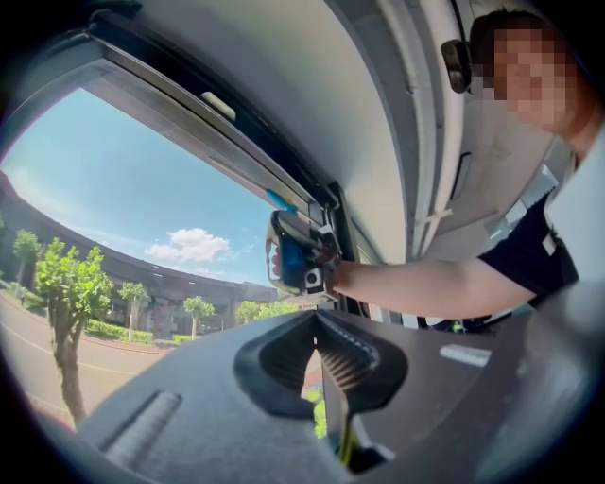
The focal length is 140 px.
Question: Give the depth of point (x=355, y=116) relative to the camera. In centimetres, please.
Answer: 32.0 cm

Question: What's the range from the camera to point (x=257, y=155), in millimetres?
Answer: 335 mm

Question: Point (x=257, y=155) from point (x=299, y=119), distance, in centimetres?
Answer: 15.3 cm

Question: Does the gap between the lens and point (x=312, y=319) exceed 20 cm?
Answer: no

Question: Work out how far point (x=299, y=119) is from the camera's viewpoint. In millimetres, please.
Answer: 324 mm

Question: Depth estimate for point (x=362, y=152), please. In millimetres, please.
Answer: 428 mm

